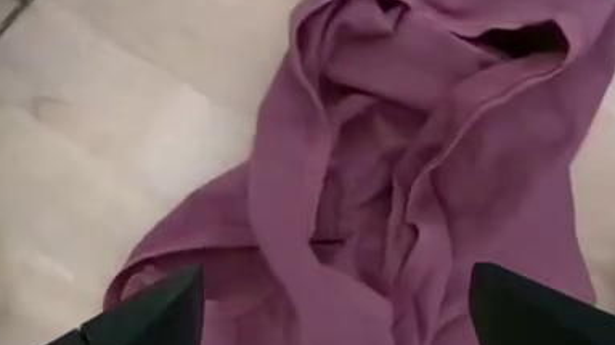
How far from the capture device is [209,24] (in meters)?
0.236

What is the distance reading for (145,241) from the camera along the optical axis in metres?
0.212

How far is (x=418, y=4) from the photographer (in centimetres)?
19.4

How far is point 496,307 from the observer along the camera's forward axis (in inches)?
3.71

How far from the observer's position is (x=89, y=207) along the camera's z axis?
21.5cm

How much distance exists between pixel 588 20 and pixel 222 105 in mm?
144

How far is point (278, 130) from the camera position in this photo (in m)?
0.198

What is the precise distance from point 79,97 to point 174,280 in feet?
0.521

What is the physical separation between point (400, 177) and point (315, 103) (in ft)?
0.146

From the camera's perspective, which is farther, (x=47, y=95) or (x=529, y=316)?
(x=47, y=95)

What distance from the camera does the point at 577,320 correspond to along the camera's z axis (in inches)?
3.03

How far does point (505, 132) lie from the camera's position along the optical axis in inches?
7.36

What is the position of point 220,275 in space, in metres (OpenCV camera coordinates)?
(-0.034, 0.040, 0.200)

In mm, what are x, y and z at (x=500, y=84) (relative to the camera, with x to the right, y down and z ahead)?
(66, -30, 183)

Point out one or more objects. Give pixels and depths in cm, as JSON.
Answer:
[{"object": "maroon cloth", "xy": [411, 145], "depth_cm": 20.5}]

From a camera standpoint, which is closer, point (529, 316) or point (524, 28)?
point (529, 316)

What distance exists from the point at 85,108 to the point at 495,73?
0.546 feet
